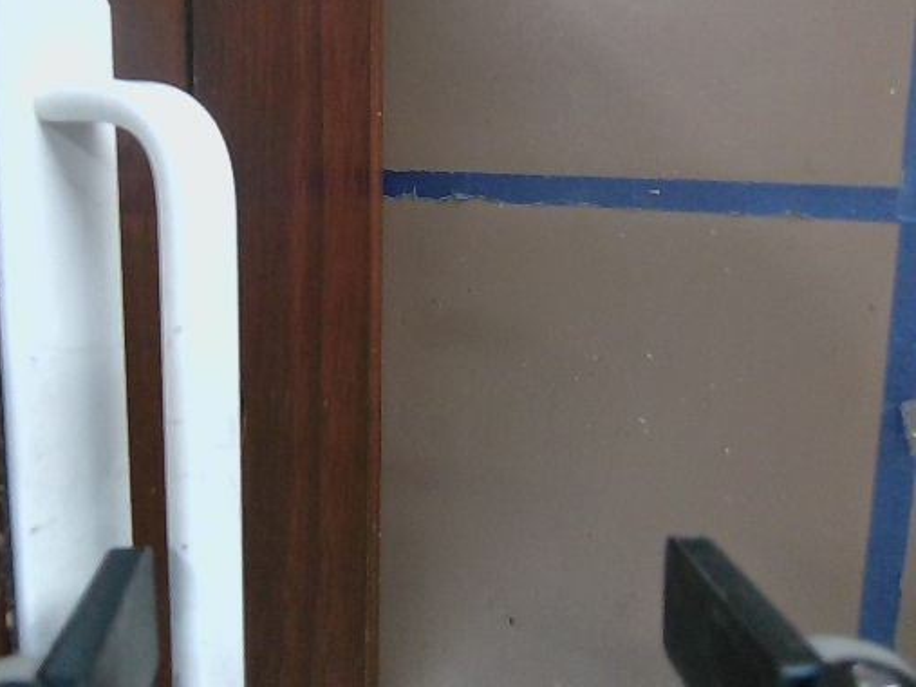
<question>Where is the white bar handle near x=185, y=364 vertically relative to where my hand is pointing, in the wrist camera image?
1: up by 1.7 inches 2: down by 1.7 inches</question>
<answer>1: up by 1.7 inches</answer>
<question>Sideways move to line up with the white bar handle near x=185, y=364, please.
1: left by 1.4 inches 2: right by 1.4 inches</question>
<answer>1: left by 1.4 inches</answer>
